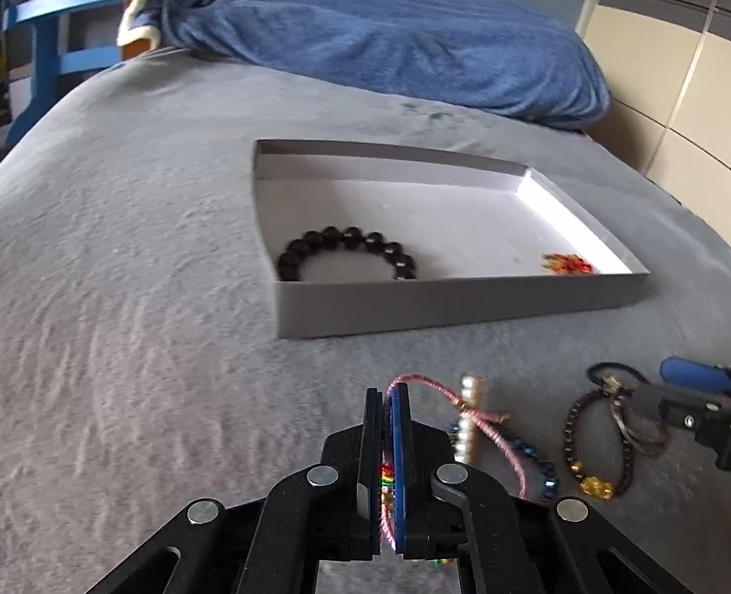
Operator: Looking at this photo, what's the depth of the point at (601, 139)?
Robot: The depth of the point at (601, 139) is 1.514m.
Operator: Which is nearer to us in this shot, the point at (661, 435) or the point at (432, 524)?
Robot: Of the point at (432, 524) and the point at (661, 435), the one nearer the lens is the point at (432, 524).
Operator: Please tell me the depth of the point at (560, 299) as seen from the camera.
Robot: The depth of the point at (560, 299) is 0.232m.
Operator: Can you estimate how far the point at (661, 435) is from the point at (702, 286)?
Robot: The point at (702, 286) and the point at (661, 435) sit about 0.345m from each other.
